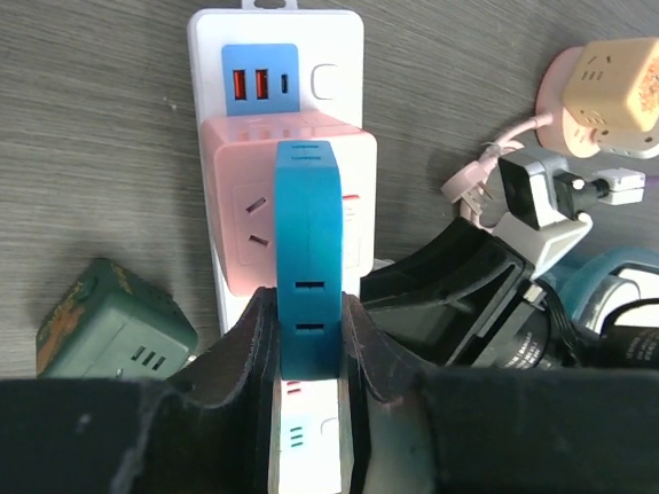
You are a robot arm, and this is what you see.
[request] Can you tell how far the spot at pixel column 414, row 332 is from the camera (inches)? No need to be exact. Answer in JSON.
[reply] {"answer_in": 10}
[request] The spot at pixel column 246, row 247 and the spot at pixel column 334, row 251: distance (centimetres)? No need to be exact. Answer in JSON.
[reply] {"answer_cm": 6}
